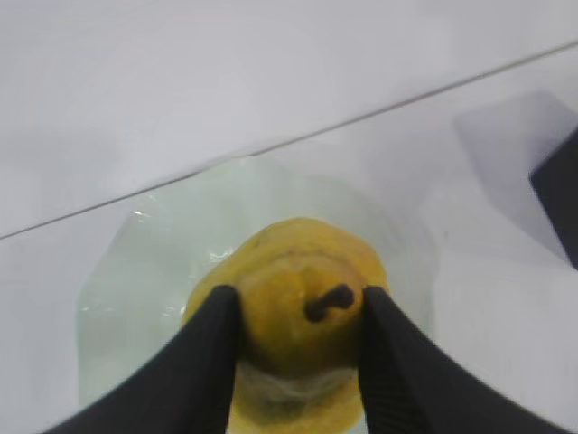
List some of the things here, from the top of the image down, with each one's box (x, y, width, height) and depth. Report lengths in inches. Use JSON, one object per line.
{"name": "black box", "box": [530, 130, 48, 139], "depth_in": 11.2}
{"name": "pale green plate", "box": [78, 157, 351, 248], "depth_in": 12.4}

